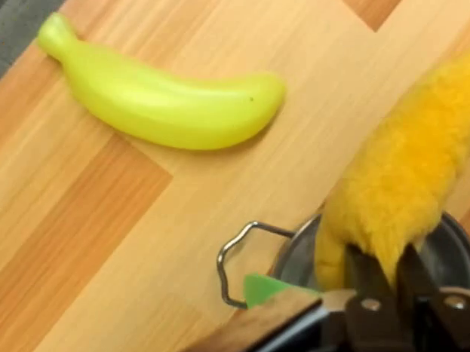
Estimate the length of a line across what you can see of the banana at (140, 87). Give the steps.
True size ≈ 8.3 cm
Edges: (61, 65), (268, 124)
Apparent size = √((268 − 61)² + (124 − 65)²) = 215 px
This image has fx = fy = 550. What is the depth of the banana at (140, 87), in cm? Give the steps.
Distance from the camera = focal length × true size ÷ apparent size = 550 × 8.3 ÷ 215 = 21.2 cm
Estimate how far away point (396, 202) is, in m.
0.16
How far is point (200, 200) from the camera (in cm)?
24.6
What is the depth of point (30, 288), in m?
0.24
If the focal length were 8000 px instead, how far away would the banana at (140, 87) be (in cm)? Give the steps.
Distance from the camera = focal length × true size ÷ apparent size = 8000 × 8.3 ÷ 215 = 308.8 cm
